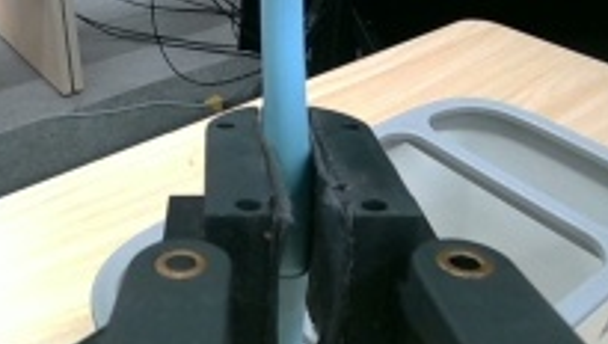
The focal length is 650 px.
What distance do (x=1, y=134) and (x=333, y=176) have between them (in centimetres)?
158.8

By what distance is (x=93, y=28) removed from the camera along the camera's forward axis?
6.292ft

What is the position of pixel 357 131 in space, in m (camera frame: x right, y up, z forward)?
(0.008, 0.007, 0.106)

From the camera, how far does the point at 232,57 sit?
5.861 feet

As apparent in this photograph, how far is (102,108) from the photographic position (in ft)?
5.268

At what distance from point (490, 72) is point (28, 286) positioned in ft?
1.150

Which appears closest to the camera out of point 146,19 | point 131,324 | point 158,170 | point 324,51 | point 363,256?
point 131,324

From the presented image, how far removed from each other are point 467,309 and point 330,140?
0.040 metres

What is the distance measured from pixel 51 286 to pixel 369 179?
0.778ft

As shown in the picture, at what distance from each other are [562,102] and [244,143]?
15.79 inches

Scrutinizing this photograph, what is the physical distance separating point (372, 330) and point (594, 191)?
0.136 meters

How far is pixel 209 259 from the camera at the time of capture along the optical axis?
72mm

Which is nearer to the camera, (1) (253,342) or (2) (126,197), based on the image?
(1) (253,342)

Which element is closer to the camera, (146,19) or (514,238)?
(514,238)

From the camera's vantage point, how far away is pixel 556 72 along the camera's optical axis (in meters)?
0.483

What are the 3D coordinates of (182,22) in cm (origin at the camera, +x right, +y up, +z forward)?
(-37.7, 46.3, 193.3)

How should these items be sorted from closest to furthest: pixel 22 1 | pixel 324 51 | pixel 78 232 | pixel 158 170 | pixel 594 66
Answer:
pixel 78 232 < pixel 158 170 < pixel 594 66 < pixel 324 51 < pixel 22 1

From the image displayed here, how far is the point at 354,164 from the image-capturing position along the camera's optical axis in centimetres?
9.3

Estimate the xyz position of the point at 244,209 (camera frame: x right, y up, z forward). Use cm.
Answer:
(-0.8, -0.5, 8.2)

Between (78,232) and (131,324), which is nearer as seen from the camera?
(131,324)

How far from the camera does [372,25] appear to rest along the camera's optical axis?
1428mm

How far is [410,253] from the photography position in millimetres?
82

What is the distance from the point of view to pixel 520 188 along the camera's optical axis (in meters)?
0.179
